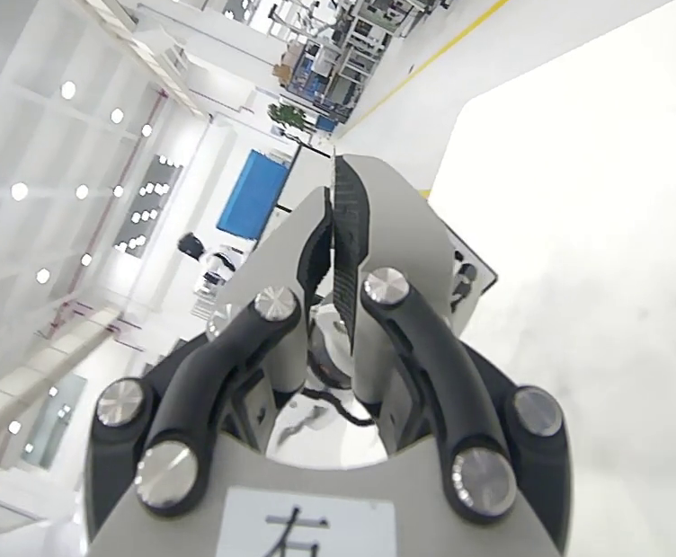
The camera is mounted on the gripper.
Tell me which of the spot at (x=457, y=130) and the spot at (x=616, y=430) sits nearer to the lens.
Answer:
The spot at (x=616, y=430)
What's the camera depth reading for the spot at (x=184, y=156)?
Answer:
5.974 m
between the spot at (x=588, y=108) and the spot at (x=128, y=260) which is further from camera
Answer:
The spot at (x=128, y=260)
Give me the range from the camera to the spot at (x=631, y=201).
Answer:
0.314 m
